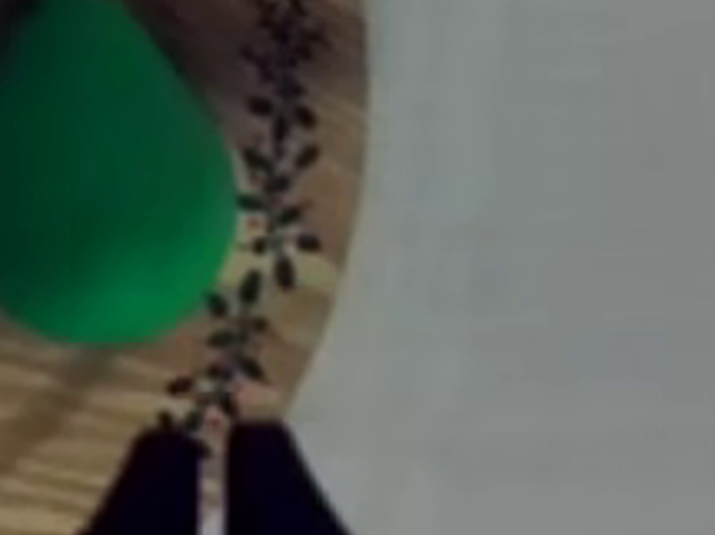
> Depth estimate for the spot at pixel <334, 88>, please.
about 32.2 cm
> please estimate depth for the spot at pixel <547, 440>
about 38.7 cm
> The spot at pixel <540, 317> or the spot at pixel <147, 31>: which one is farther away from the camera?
the spot at pixel <540, 317>
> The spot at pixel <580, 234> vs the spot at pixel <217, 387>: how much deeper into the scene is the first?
about 5.0 cm
